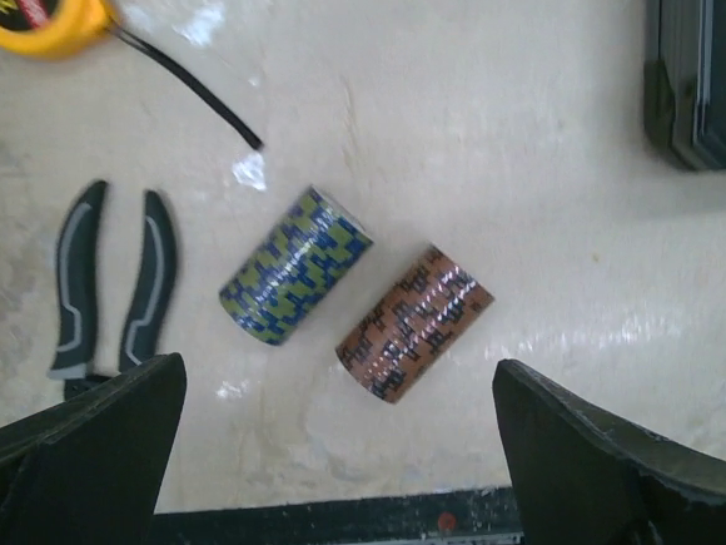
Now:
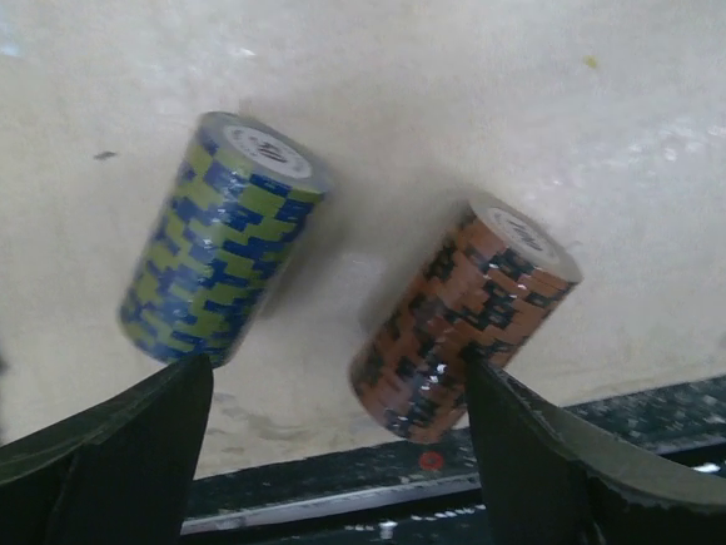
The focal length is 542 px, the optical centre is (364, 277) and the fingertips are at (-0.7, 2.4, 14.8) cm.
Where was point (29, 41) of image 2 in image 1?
[273, 184]
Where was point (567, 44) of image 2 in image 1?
[583, 245]
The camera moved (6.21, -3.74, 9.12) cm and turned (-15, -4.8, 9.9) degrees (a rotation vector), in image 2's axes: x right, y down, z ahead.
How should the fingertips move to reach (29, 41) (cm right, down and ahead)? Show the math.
Same point in image 1: (273, 184)
Lens distortion: small
Without the rotation = (273, 184) rotated by (15, 4.8, -9.9) degrees = (285, 45)
Parallax in x = 285 − 29 = 256 px
Pixels from centre = 285 − 364 = -79 px
Depth = (focal length × move right − pixels from centre × move ahead) / parallax = (542 × 6.21 − (-79) × 9.12) / 256 = (3365.82 − (-720.48)) / 256 = 4086.3 / 256 = 16.0 cm
Right of the camera ≈ -10.0 cm
Down from the camera ≈ -7.1 cm
Offset = (right, down, depth) − fingertips = (-10.0, -7.1, 16.0) − (-0.7, 2.4, 14.8) = (-9.3, -9.5, 1.2) cm
Is that point where the fingertips would close? no
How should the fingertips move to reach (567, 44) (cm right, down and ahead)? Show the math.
Same point in image 1: (583, 245)
Lens distortion: small
Without the rotation = (583, 245) rotated by (15, 4.8, -9.9) degrees = (631, 47)
Parallax in x = 631 − 567 = 64 px
Pixels from centre = 631 − 364 = 267 px
Depth = (focal length × move right − pixels from centre × move ahead) / parallax = (542 × 6.21 − 267 × 9.12) / 64 = (3365.82 − 2435.04) / 64 = 930.78 / 64 = 14.5 cm
Right of the camera = (x − centre x) × depth / focal length = (567 − 364) × 14.5 / 542 = 5.4 cm
Down from the camera = (y − centre y) × depth / focal length = (44 − 277) × 14.5 / 542 = -6.2 cm
Offset = (right, down, depth) − fingertips = (5.4, -6.2, 14.5) − (-0.7, 2.4, 14.8) = (6.1, -8.6, -0.3) cm
Is that point where the fingertips would close? no
